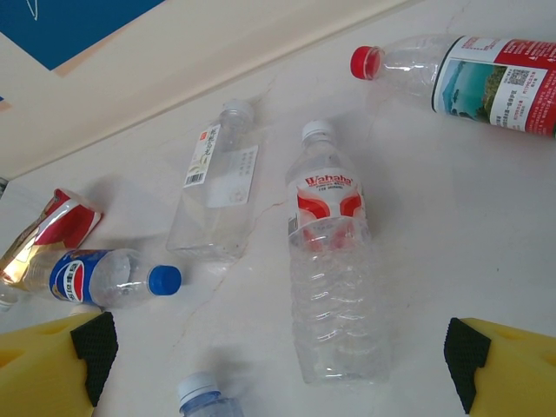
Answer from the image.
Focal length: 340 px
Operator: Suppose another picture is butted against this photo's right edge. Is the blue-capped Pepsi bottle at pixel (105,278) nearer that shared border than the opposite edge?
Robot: no
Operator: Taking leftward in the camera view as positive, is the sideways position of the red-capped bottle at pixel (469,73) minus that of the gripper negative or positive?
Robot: negative
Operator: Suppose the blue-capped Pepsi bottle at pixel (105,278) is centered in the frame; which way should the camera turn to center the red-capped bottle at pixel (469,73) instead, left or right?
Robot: right
